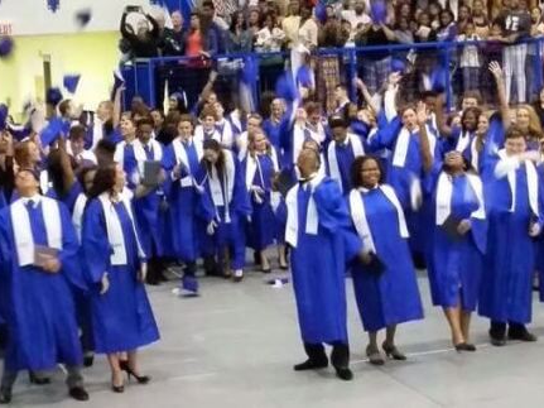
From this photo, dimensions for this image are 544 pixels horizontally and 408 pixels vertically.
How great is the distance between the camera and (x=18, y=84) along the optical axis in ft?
60.3

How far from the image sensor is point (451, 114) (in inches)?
623

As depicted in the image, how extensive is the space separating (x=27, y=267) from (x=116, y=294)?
2.14 feet

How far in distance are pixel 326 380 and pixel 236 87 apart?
30.2 feet

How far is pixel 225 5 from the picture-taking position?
2050cm

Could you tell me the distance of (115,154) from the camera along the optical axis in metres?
14.0

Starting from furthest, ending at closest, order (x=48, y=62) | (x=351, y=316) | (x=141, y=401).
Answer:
(x=48, y=62) → (x=351, y=316) → (x=141, y=401)

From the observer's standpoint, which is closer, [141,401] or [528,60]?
[141,401]

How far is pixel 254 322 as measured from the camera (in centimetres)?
1210

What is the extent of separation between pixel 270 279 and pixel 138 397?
15.6ft

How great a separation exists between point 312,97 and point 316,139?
9.53 feet

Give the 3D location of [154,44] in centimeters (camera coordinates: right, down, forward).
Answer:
(-158, -214, 1854)

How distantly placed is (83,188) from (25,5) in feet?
38.1

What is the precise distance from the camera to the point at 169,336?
1168 centimetres

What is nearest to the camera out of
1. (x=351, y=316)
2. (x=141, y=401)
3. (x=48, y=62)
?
(x=141, y=401)

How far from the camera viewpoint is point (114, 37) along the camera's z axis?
22230 millimetres

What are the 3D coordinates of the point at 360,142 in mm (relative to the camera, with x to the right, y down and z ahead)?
(900, -630, 14015)

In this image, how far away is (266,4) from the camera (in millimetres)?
19709

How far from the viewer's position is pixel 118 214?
9571 millimetres

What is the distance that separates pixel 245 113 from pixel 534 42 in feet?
15.0

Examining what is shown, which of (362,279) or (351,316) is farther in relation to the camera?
(351,316)

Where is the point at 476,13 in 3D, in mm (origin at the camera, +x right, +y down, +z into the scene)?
(2903, -2707, 19506)

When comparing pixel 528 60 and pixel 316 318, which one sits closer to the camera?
pixel 316 318
